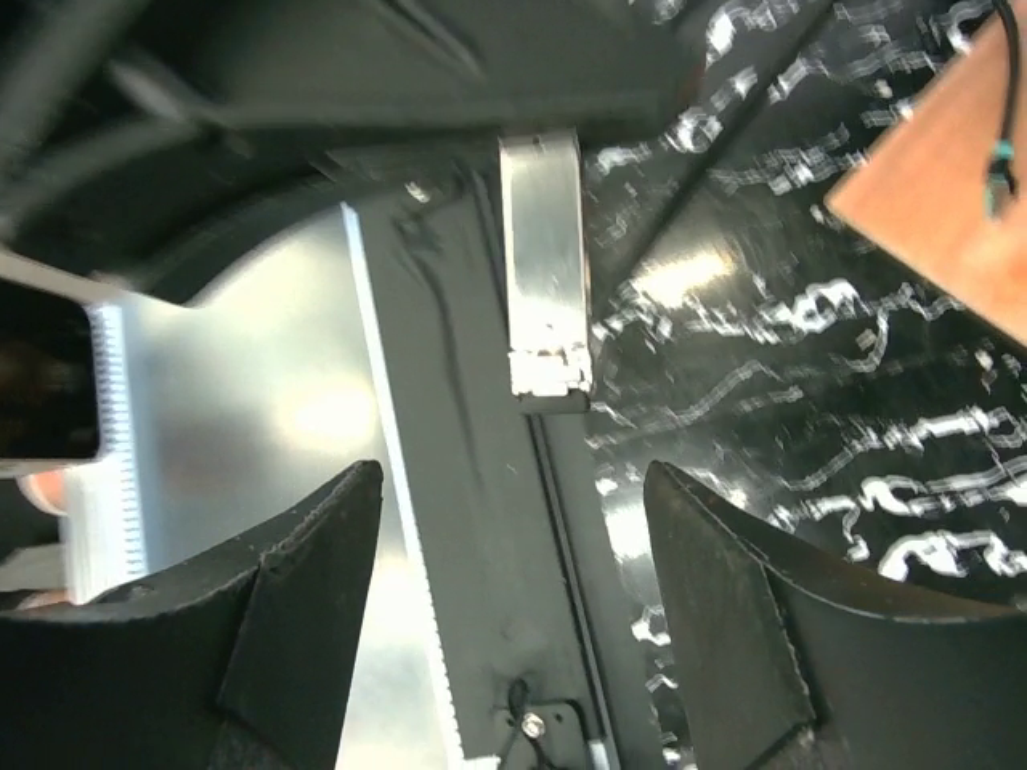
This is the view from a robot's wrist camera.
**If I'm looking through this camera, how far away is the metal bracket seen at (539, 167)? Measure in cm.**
around 11.0 centimeters

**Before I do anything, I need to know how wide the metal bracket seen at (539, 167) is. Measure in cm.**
around 1.4 centimeters

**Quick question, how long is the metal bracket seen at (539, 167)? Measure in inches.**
around 1.8 inches

